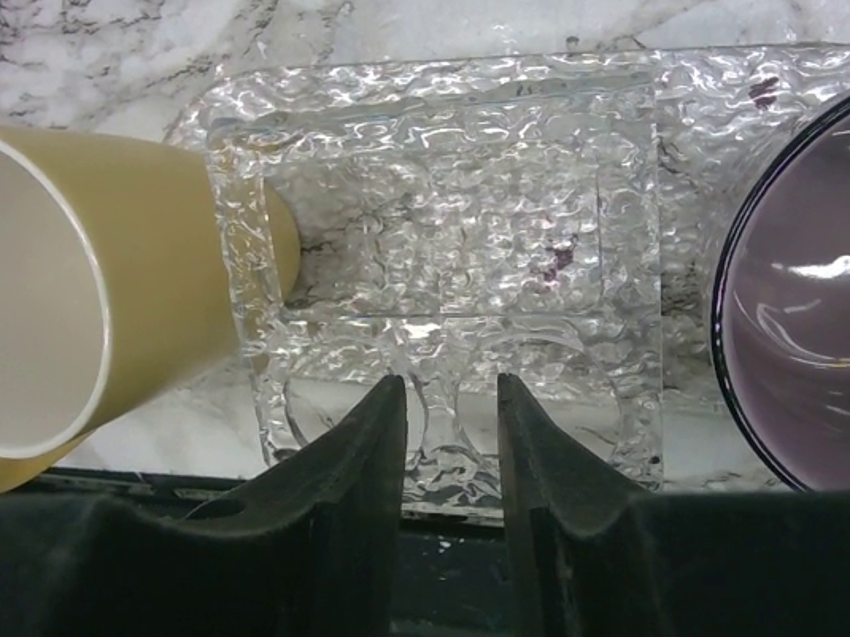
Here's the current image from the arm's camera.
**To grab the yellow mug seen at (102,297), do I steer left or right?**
Left.

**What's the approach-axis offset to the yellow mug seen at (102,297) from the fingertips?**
Around 8 millimeters.

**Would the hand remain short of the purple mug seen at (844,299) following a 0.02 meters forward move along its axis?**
Yep.

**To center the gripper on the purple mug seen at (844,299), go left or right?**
Right.

